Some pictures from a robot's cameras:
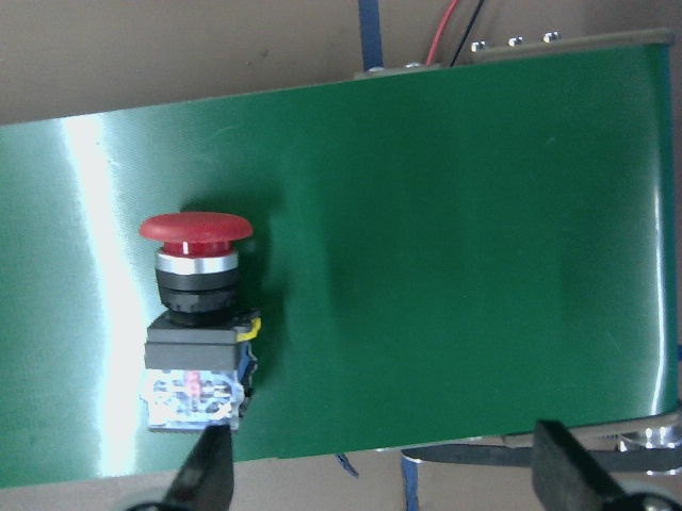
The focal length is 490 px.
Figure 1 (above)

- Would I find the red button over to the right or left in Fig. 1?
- Left.
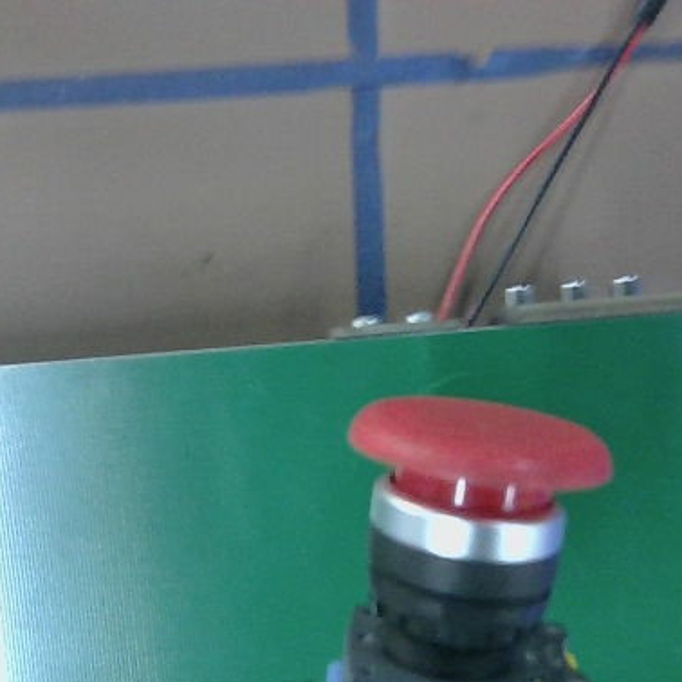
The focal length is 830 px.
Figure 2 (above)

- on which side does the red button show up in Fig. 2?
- Right.
